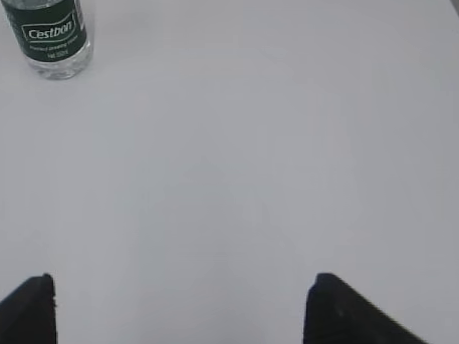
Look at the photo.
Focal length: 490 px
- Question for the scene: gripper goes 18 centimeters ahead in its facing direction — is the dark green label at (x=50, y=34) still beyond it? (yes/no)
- Yes
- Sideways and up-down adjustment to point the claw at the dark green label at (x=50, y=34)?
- Move the gripper 9.3 centimeters to the left and 2.2 centimeters up.
